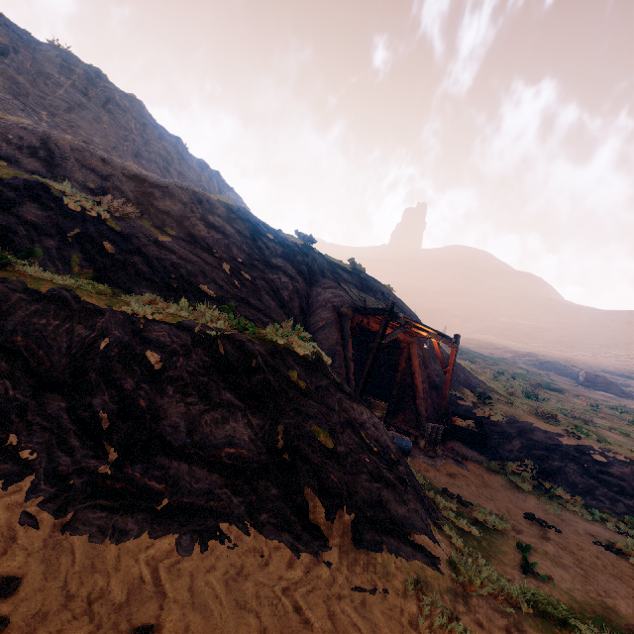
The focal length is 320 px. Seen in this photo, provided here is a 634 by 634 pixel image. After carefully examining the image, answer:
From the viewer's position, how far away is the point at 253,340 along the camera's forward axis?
21.0 feet

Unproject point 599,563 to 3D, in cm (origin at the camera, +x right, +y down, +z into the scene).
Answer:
(605, 527, 679)

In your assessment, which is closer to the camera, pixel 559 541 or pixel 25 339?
pixel 25 339

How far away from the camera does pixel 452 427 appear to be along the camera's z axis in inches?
519

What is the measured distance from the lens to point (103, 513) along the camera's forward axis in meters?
3.36

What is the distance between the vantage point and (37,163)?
10523 millimetres

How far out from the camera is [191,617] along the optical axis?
280 cm

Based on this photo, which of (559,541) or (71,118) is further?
(71,118)

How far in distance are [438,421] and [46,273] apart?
1468cm

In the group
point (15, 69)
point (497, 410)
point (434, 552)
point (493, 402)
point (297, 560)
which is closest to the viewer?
point (297, 560)

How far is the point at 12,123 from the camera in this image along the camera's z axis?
1163 centimetres

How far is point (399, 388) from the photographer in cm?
1642

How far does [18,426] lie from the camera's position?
3686mm

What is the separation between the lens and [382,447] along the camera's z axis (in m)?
6.05

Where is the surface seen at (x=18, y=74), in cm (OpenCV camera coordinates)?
(-2176, -1765, 2309)

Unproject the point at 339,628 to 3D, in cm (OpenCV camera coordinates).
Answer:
(22, 304, 309)

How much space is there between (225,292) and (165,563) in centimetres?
726

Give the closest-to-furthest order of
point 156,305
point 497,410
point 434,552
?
point 434,552 < point 156,305 < point 497,410

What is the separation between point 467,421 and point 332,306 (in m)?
7.63

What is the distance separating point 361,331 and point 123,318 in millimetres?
13596

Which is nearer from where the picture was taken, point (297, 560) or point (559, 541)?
point (297, 560)

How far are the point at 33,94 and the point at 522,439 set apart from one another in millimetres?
37725

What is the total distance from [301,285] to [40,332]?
9.59 meters
